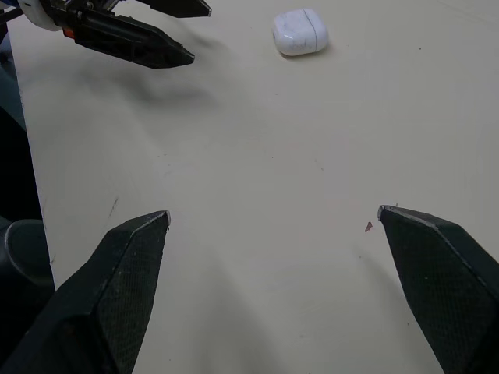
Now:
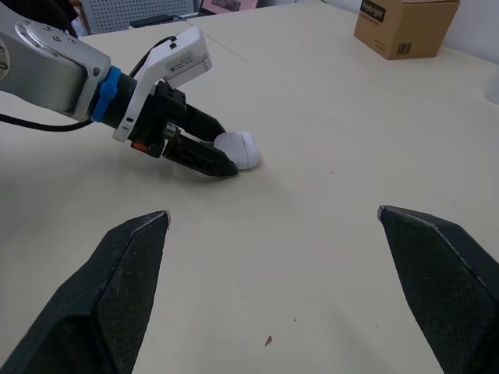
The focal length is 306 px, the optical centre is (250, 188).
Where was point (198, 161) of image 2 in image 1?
moved
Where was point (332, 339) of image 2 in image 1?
hidden
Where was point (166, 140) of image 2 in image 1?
moved
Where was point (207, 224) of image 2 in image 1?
[275, 112]
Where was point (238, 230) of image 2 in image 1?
[314, 116]
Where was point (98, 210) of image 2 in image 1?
[151, 107]
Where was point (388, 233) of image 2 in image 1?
on the gripper
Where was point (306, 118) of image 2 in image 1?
out of view
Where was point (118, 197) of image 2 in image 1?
[171, 92]
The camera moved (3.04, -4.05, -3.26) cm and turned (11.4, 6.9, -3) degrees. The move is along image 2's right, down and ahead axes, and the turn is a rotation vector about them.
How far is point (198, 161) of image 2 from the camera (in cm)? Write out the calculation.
Match in image 1: it moved, so can't triangulate
Depth by eye ≈ 28.9 cm
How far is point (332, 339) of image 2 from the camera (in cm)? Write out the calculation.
Match in image 1: hidden, so can't triangulate
Depth by eye ≈ 19.4 cm
